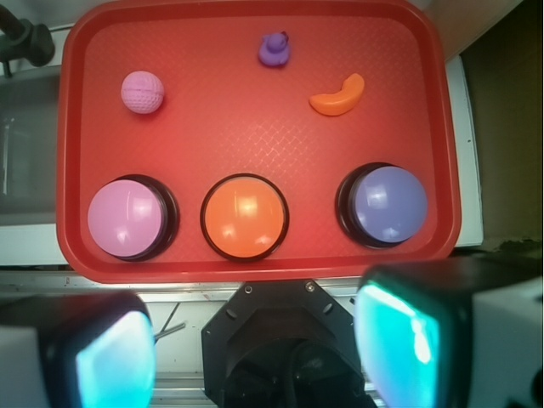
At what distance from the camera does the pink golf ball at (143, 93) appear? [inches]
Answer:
10.6 inches
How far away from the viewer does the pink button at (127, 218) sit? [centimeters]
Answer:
25.1 centimeters
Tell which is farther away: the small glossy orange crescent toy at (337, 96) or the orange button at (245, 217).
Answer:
The small glossy orange crescent toy
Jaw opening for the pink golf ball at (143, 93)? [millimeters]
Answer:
42 millimeters
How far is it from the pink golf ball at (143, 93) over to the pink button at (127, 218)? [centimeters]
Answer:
12.4 centimeters
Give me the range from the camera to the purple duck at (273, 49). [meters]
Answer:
0.292 meters
